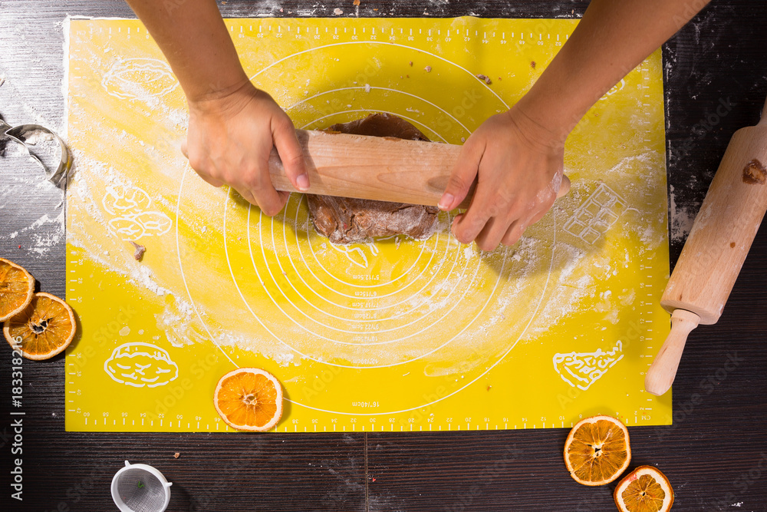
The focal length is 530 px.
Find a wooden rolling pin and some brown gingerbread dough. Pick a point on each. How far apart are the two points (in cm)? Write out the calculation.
Wooden rolling pin: pixel (375, 169), depth ≈ 47.3 cm
Brown gingerbread dough: pixel (367, 210), depth ≈ 54.7 cm
Gap in the image plane ≈ 3.2 cm
Depth gap = 54.7 - 47.3 = 7.4 cm
Distance = sqrt(gap in the image plane^2 + depth gap^2) = sqrt(3.2^2 + 7.4^2) = 8.1 cm
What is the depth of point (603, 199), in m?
0.598
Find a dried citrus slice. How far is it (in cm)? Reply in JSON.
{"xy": [597, 450], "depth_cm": 57.0}
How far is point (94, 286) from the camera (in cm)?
57.8
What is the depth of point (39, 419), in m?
0.569
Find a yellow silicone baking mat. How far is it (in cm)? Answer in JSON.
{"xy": [379, 289], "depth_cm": 58.8}
